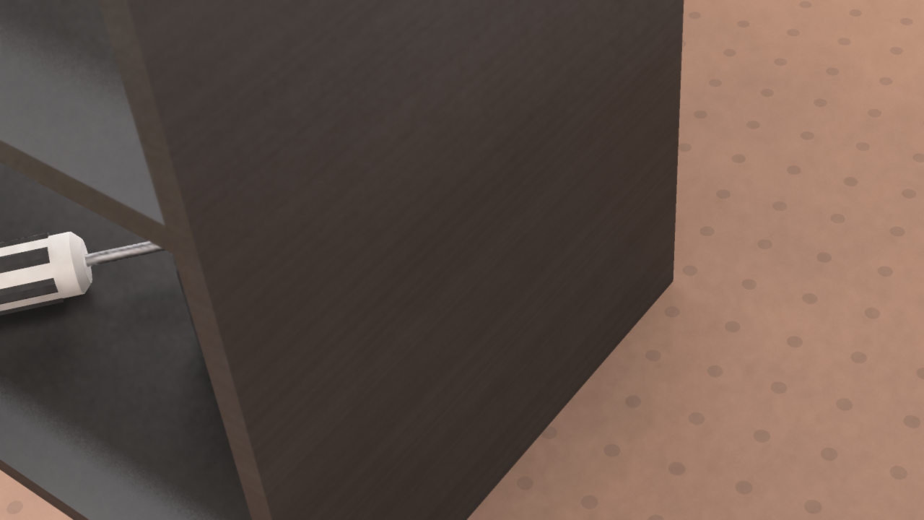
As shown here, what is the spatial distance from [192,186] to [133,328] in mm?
222

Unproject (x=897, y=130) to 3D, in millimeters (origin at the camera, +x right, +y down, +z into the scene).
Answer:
(158, -47, 530)

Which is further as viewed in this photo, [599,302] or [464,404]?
[599,302]

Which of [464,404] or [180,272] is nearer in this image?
[180,272]

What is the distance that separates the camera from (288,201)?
29.1 centimetres

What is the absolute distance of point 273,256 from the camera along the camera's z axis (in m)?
0.29

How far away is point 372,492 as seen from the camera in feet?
1.21

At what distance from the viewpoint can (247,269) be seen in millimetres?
289

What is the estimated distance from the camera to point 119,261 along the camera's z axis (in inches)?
19.67

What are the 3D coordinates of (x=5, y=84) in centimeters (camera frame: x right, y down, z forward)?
(-9.8, -3.7, 31.2)

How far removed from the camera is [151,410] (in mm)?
450

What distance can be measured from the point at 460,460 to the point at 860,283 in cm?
15.8

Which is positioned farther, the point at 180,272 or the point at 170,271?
the point at 170,271

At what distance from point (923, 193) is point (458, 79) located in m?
0.24

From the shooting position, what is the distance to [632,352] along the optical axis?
1.519 feet

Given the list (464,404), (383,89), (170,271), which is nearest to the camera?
(383,89)

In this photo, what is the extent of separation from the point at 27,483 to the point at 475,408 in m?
0.14

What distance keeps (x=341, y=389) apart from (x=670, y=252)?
16.9cm

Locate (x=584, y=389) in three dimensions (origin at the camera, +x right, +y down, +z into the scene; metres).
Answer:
(0.038, 0.040, 0.453)

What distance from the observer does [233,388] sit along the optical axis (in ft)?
0.99

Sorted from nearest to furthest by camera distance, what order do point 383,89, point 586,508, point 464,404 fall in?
point 383,89 < point 464,404 < point 586,508

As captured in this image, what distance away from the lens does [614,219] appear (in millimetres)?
426
